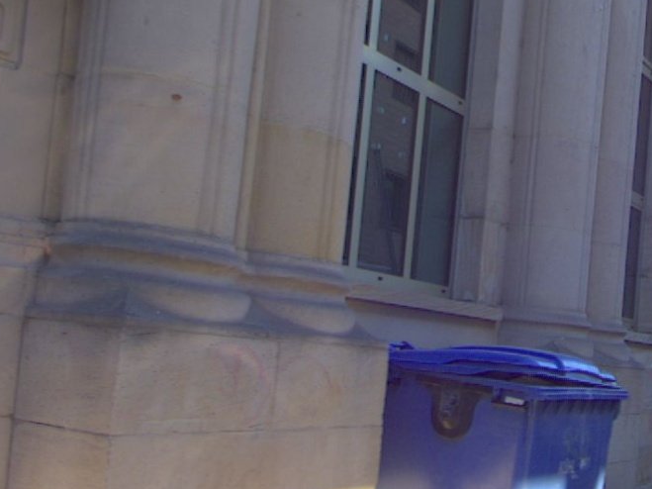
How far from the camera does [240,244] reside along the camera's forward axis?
166 inches

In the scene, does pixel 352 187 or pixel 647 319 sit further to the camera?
pixel 647 319

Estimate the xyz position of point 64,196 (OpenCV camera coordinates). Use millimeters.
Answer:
(-961, -167, 3901)

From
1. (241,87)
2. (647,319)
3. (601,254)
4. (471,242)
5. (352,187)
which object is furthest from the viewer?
(647,319)

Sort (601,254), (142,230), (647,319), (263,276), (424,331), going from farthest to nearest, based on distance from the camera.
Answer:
(647,319)
(601,254)
(424,331)
(263,276)
(142,230)

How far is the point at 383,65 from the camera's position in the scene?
19.3 feet

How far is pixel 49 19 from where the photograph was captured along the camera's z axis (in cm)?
388

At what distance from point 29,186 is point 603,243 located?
460 centimetres

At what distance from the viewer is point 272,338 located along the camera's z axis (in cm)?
409

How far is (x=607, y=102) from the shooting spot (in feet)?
23.7

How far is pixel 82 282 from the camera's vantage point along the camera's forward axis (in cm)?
365

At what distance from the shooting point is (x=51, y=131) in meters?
3.91

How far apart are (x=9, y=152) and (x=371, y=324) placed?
2281 millimetres

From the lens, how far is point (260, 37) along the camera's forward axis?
13.9 ft

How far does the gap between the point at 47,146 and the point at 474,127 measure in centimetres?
355

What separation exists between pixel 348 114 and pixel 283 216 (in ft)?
1.88

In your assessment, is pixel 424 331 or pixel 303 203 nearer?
pixel 303 203

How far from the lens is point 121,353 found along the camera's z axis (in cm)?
338

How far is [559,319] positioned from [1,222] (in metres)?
3.98

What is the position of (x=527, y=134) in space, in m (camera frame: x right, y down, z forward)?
(1.42, -0.75, 6.76)

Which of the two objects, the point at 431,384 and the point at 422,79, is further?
the point at 422,79

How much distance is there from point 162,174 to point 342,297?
1.03 metres

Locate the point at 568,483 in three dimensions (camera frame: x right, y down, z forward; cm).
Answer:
(125, 119, 486)
